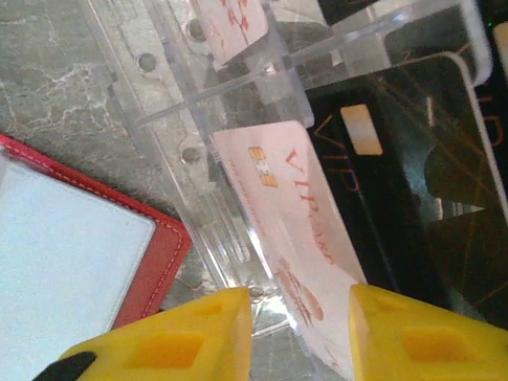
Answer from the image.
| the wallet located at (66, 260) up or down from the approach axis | down |
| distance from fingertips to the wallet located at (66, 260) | 11.0 centimeters |
